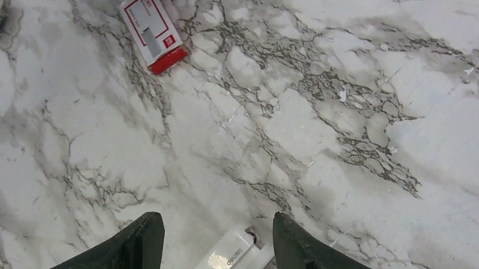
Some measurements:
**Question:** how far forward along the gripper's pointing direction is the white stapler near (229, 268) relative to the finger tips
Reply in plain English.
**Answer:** In the gripper's forward direction, the gap from the tips to the white stapler near (229, 268) measures 2.0 cm.

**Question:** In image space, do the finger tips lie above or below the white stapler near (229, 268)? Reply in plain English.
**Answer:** The finger tips appear above the white stapler near (229, 268) in the image.

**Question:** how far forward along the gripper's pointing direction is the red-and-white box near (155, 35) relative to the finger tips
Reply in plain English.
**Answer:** In the gripper's forward direction, the gap from the tips to the red-and-white box near (155, 35) measures 19.2 cm.

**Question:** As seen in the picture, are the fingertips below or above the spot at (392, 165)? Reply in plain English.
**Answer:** The fingertips appear below the spot at (392, 165) in the picture.

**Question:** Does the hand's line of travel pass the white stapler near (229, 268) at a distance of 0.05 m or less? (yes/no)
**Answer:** No.

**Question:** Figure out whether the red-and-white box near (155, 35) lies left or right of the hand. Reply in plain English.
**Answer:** With respect to the fingers, the red-and-white box near (155, 35) is located on the left.

